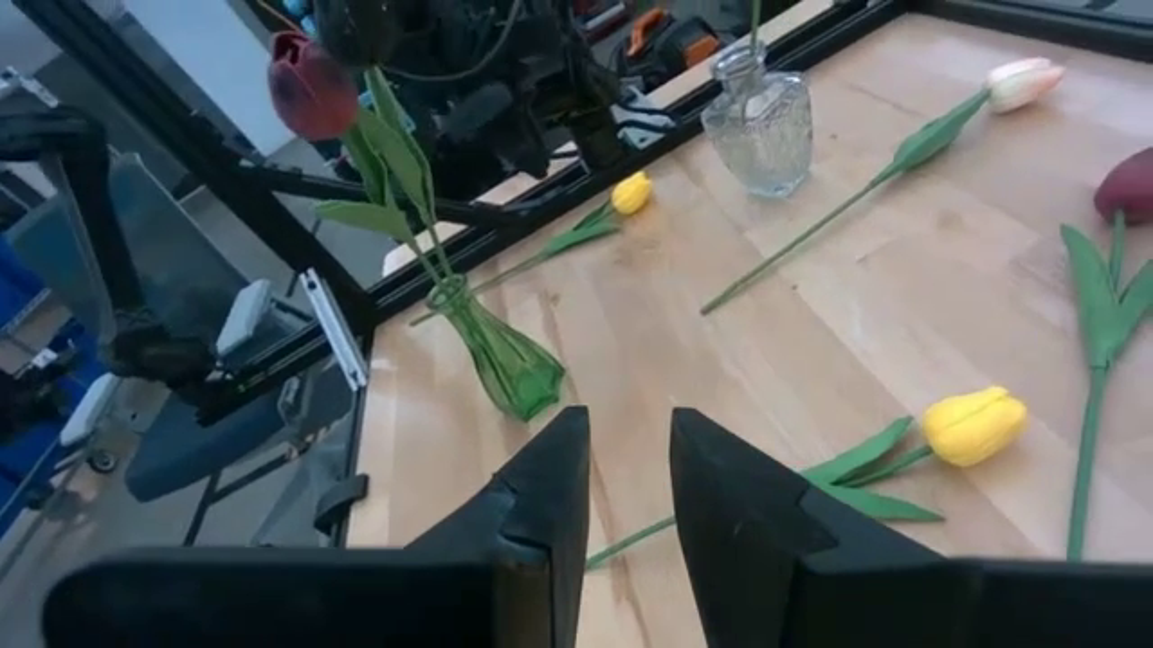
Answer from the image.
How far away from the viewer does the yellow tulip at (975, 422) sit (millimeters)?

279 millimeters

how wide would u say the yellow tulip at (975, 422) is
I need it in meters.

0.030 meters

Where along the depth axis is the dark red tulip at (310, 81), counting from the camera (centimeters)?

26.1 centimeters

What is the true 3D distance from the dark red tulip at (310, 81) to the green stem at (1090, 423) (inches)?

16.0 inches

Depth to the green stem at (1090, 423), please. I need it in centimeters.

28.3 centimeters

